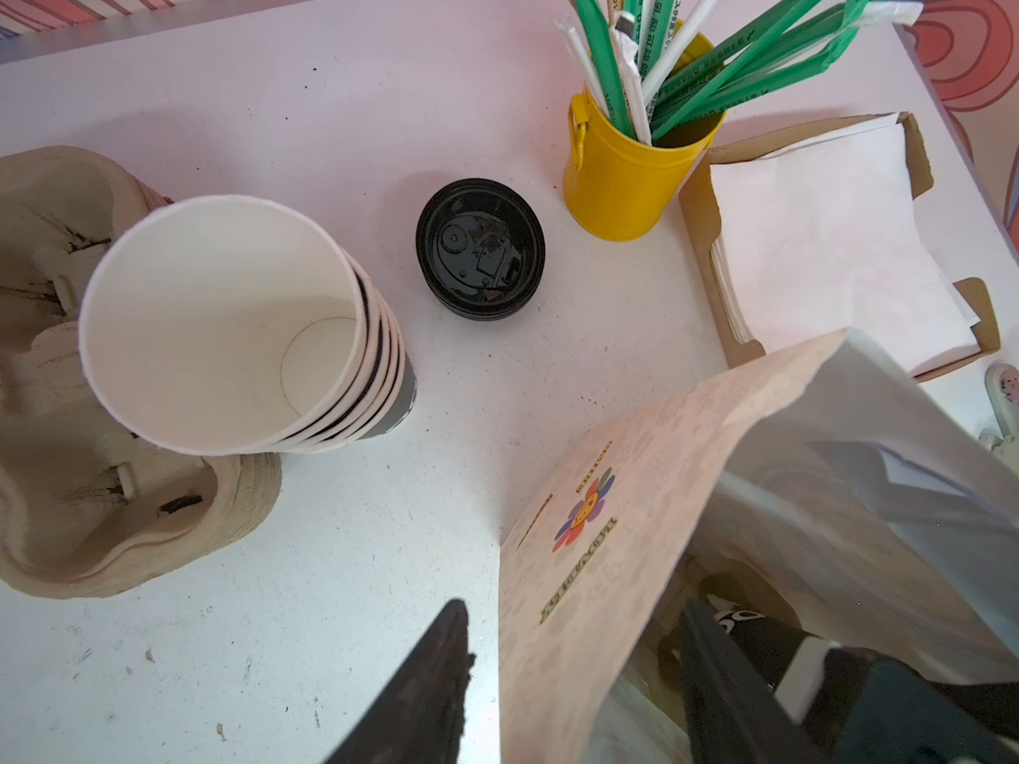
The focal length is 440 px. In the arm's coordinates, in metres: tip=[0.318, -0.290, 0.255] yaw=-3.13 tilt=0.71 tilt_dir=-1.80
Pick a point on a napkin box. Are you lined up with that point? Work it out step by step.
Napkin box: pixel (698, 201)
Going straight down, the gripper lands at: (507, 525)
Gap right in the picture ≈ 0.149 m
Gap up in the picture ≈ 0.245 m
Picture right, in the arm's axes = (cos(yaw), sin(yaw)) = (cos(-3.13), sin(-3.13)) = (-1.000, -0.012)
Picture up, in the arm's axes = (-sin(yaw), cos(yaw)) = (0.012, -1.000)
Move = gap right × picture right + gap up × picture up = 0.149 × (-1.000, -0.012) + 0.245 × (0.012, -1.000) = (-0.146, -0.247) m
Target = tip + move = (0.318, -0.290) + (-0.146, -0.247) = (0.172, -0.537) m
Distance to move = √((-0.146)² + (-0.247)²) = 0.287 m
Lined up (within 0.02 m)? 0.287 ≥ 0.02, so no
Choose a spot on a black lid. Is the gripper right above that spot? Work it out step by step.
Black lid: pixel (481, 237)
Going straight down, the gripper lands at: (507, 525)
Gap right in the picture ≈ -0.028 m
Gap up in the picture ≈ 0.199 m
Picture right, in the arm's axes = (cos(yaw), sin(yaw)) = (cos(-3.13), sin(-3.13)) = (-1.000, -0.012)
Picture up, in the arm's axes = (-sin(yaw), cos(yaw)) = (0.012, -1.000)
Move = gap right × picture right + gap up × picture up = -0.028 × (-1.000, -0.012) + 0.199 × (0.012, -1.000) = (0.030, -0.199) m
Target = tip + move = (0.318, -0.290) + (0.030, -0.199) = (0.348, -0.489) m
Distance to move = √(0.030² + (-0.199)²) = 0.201 m
Lined up (within 0.02 m)? 0.201 ≥ 0.02, so no
